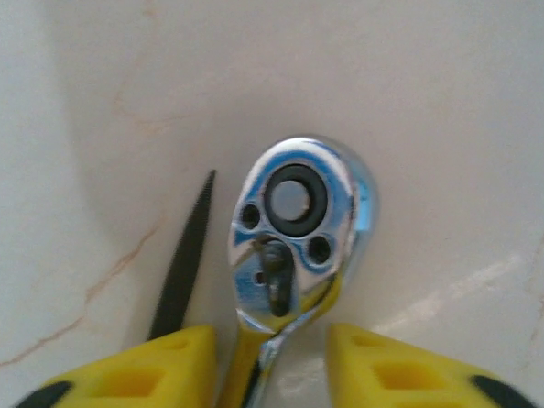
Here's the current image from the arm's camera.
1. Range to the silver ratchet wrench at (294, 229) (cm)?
About 7.7 cm.
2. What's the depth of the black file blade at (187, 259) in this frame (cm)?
About 8.7 cm.
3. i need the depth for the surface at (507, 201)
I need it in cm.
About 9.4 cm.
